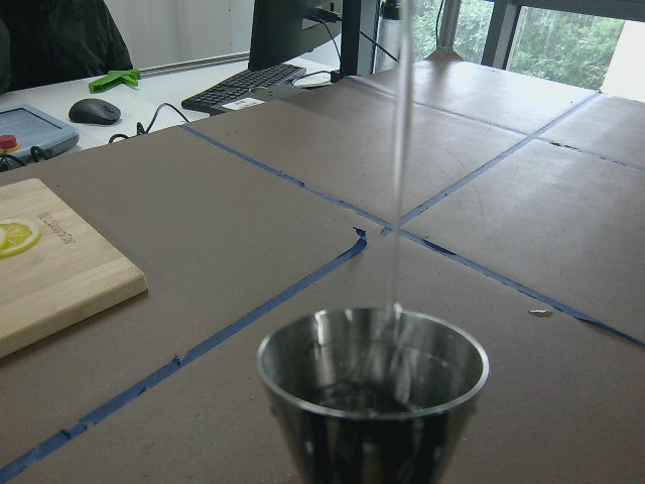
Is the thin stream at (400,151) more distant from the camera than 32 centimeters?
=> yes
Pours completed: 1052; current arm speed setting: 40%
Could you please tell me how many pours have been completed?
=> 1052 pours have been completed.
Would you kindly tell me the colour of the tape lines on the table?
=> Blue
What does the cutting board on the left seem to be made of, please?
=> The cutting board seems to be made of wood.
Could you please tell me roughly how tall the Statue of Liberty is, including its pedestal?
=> About 93 metres
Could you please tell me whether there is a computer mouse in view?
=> Yes, there is a black computer mouse in the background on the left.
